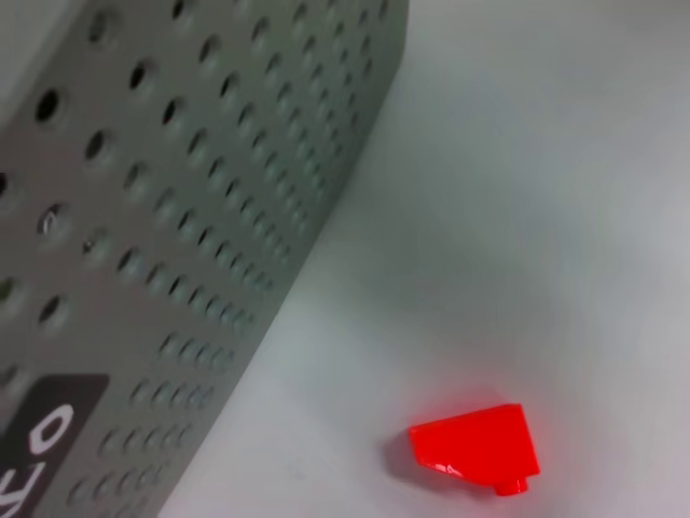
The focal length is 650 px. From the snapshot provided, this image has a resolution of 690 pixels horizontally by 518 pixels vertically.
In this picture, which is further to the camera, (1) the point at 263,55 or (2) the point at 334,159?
(2) the point at 334,159

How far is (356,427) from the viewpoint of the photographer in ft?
0.65

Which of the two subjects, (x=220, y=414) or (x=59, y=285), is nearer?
(x=59, y=285)

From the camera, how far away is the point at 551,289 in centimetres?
19.9

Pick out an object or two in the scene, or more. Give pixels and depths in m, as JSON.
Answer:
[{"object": "storage bin", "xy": [195, 206], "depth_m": 0.108}, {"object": "block", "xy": [474, 445], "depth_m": 0.179}]

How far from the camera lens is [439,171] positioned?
209 mm

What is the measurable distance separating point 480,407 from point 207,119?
0.427ft

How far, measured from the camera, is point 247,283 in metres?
0.15

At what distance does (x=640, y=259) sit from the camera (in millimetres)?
197

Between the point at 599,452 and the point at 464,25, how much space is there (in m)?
0.14

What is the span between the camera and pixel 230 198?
0.12 meters

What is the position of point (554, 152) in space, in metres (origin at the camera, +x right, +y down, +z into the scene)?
(0.068, -0.034, 0.206)

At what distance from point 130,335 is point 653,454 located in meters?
0.15

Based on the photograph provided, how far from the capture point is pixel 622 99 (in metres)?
0.21

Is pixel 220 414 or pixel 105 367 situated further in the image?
pixel 220 414

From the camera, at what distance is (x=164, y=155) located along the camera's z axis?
0.09 metres

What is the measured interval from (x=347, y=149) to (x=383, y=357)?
0.210ft

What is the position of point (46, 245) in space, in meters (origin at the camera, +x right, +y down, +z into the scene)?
(-0.034, -0.002, 0.077)
